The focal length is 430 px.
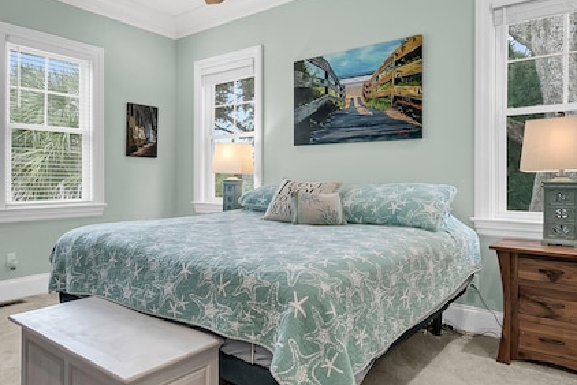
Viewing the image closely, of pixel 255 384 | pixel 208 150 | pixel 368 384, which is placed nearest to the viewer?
pixel 255 384

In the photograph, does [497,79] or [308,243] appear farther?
[497,79]

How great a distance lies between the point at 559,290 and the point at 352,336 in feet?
4.91

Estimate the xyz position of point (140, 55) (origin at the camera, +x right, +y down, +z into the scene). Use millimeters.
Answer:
(-1626, -1499, 4528)

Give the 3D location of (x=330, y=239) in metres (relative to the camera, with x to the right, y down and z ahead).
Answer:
(0.20, 0.24, 2.19)

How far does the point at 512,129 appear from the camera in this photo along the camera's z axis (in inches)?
120

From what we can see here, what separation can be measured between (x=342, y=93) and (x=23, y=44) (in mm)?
2804

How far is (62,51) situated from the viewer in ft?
12.6

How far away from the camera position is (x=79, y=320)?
1.76 meters

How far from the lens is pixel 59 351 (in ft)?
5.06

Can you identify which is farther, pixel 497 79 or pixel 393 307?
pixel 497 79

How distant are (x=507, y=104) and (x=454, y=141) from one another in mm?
408

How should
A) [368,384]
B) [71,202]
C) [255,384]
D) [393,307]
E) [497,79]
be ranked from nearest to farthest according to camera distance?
[255,384], [393,307], [368,384], [497,79], [71,202]

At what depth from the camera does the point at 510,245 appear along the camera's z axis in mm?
2593

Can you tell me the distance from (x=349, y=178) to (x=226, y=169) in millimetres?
1137

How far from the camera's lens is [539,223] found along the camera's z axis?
9.32 feet

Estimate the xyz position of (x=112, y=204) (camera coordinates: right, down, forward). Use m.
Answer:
(-1.83, 0.12, 4.30)

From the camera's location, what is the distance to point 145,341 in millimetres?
1537

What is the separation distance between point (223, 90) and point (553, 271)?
3443mm

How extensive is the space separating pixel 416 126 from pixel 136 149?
286 cm

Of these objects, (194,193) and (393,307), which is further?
(194,193)

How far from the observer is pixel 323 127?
3.77m

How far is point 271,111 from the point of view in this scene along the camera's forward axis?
4.12 m
